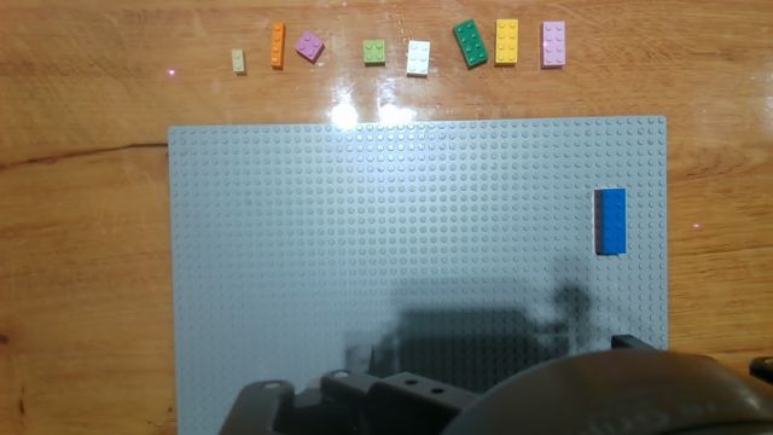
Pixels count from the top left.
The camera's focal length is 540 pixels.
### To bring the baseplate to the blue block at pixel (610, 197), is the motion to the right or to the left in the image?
Right.

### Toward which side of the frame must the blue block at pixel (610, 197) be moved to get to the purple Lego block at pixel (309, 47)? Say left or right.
Left.

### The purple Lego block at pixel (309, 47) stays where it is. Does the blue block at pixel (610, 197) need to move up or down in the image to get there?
Up.

